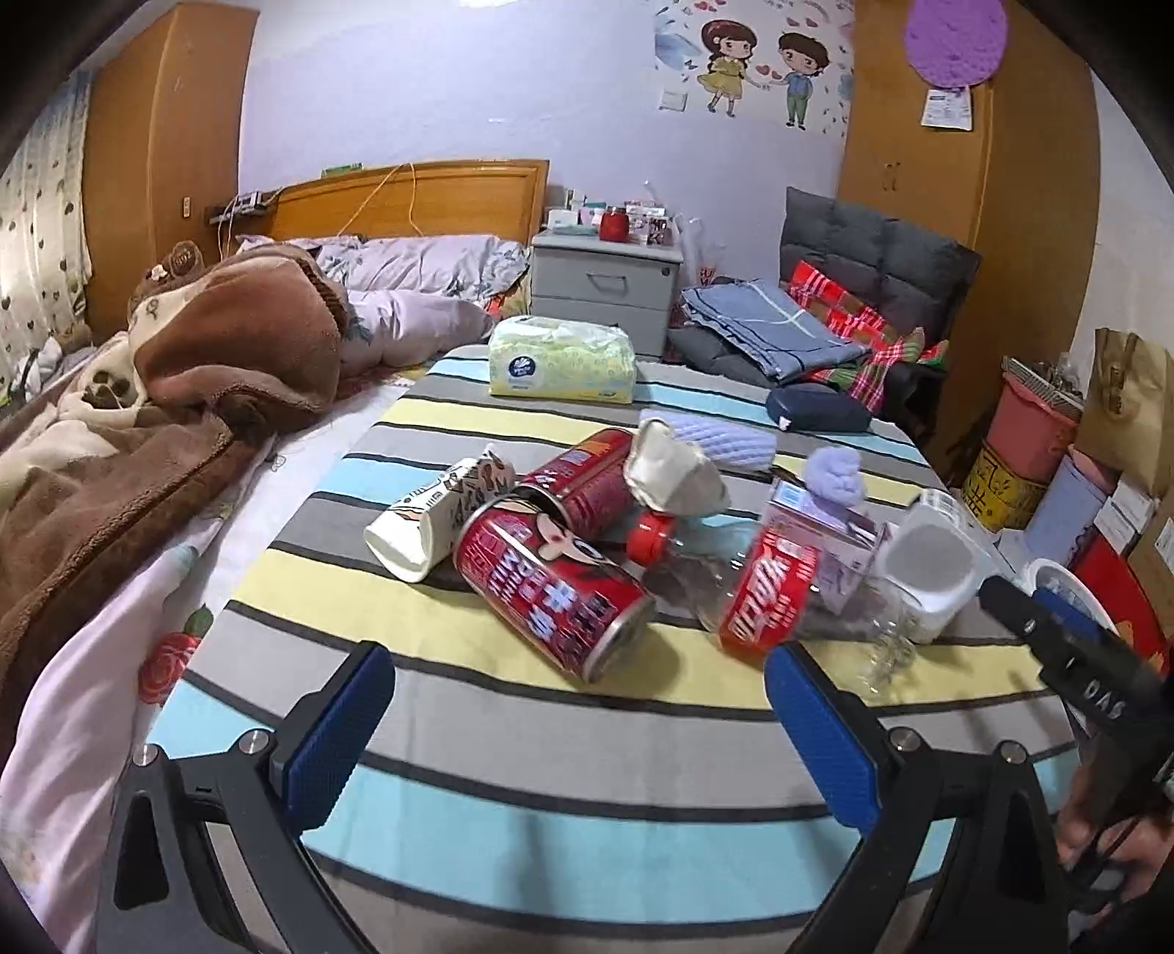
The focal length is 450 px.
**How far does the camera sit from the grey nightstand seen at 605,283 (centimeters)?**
106.5 cm.

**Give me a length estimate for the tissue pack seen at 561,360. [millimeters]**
134 mm.

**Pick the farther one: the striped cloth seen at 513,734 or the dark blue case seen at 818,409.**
The dark blue case.

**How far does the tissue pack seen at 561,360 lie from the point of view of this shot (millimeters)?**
380 mm.

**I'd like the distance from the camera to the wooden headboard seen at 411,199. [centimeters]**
119.5 cm.

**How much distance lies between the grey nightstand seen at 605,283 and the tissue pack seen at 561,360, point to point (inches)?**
32.7 in.

